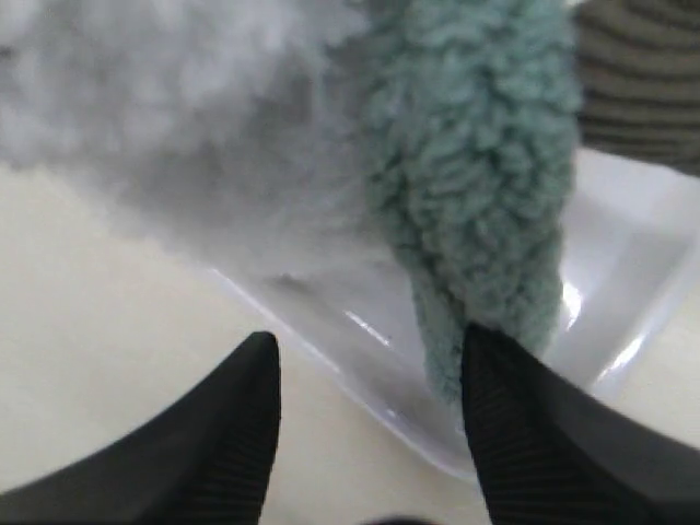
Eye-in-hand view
In the depth comparison of the tray at pixel (613, 284) and pixel (206, 443), the closer one is pixel (206, 443).
The scene depth at pixel (289, 280) is 196 mm.
Of pixel (53, 326) and pixel (281, 500), the camera is farther from pixel (53, 326).
Measured in 3D, the distance from pixel (53, 326) to the tray at pixel (613, 284) is 207 mm.
Taking depth into account, pixel (206, 443) and pixel (81, 371) are 163 mm apart.
Measured in 3D, the distance from pixel (502, 395) to pixel (289, 280) is 116 mm.
The camera sees pixel (81, 371) at a depth of 210 mm.
The distance between the camera and pixel (502, 395) comes out to 91 mm.
